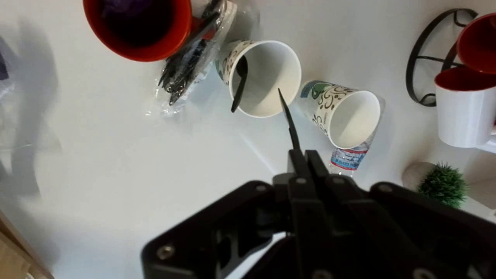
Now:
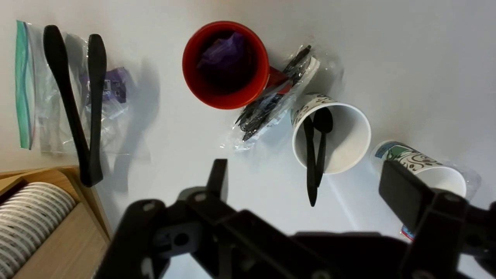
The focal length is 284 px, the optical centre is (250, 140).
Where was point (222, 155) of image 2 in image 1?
[149, 124]
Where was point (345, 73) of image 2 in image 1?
[261, 16]
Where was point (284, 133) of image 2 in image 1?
[212, 89]
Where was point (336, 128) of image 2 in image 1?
[265, 73]
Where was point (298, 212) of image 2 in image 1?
[240, 168]
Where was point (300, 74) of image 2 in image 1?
[219, 20]
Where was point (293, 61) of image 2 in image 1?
[210, 6]
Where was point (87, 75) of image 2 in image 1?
out of view
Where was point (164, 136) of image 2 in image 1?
[73, 114]
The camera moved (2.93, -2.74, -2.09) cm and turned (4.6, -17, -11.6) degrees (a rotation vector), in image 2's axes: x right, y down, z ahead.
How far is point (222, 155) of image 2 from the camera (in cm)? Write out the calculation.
In image 1: (149, 124)
Lens distortion: small
With the camera's turn undone = (149, 124) rotated by (-4.6, 17, 11.6) degrees = (240, 137)
Disparity in x = 240 - 222 = 18 px
Pixels from centre = 240 - 250 = -10 px
Depth = (focal length × move right - pixels from centre × move ahead) / disparity = (284 × 2.93 - (-10) × (-2.09)) / 18 = (832.12 - 20.9) / 18 = 811.22 / 18 = 45.1 cm
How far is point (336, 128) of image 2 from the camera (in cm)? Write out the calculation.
In image 1: (265, 73)
Lens distortion: small
With the camera's turn undone = (265, 73) rotated by (-4.6, 17, 11.6) degrees = (364, 106)
Disparity in x = 364 - 336 = 28 px
Pixels from centre = 364 - 250 = 114 px
Depth = (focal length × move right - pixels from centre × move ahead) / disparity = (284 × 2.93 - 114 × (-2.09)) / 28 = (832.12 - (-238.26)) / 28 = 1070.38 / 28 = 38.2 cm
